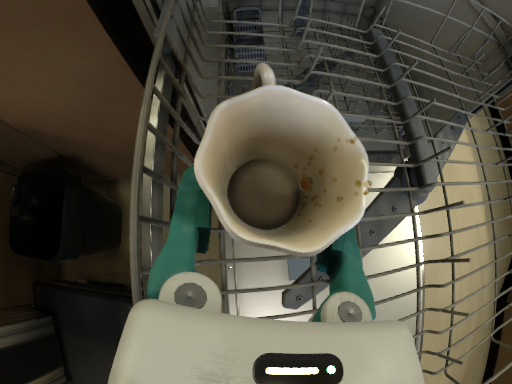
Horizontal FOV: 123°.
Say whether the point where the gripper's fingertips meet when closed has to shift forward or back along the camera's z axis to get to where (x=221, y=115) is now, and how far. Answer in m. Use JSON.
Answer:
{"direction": "back", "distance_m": 0.035}

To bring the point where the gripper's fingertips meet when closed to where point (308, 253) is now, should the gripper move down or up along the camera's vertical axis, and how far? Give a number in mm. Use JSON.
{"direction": "down", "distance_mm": 18}

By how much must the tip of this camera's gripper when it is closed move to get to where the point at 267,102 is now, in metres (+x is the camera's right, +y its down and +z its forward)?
(-0.001, -0.041, -0.024)

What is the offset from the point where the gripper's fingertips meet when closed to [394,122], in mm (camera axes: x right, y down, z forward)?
(143, -77, 96)

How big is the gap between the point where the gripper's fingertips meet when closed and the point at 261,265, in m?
0.480

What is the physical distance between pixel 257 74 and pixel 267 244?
0.082 m

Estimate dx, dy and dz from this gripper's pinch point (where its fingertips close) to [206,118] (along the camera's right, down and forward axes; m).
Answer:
(-0.051, -0.069, 0.083)

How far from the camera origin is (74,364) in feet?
1.366

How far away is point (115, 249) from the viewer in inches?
28.09

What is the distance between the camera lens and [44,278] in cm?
60.8

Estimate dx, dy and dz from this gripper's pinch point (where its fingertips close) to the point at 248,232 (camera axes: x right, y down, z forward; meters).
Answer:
(-0.009, 0.012, -0.040)

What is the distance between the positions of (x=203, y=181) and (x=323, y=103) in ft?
0.200

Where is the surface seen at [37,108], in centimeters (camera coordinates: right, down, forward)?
(-42.5, -16.2, 30.4)

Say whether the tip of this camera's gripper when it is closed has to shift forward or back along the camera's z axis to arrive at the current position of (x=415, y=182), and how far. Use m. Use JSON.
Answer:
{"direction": "forward", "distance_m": 0.104}

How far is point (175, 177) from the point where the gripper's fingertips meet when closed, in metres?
0.067

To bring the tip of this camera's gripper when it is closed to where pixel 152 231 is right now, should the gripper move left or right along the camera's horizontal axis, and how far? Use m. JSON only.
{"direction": "left", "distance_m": 0.064}

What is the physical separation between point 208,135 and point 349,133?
58mm

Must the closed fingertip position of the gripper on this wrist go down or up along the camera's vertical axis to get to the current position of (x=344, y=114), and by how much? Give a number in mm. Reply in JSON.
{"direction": "up", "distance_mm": 76}

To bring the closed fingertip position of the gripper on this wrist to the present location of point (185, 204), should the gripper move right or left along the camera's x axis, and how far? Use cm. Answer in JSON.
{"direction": "left", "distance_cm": 3.5}

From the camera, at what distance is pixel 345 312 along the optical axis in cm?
6.5
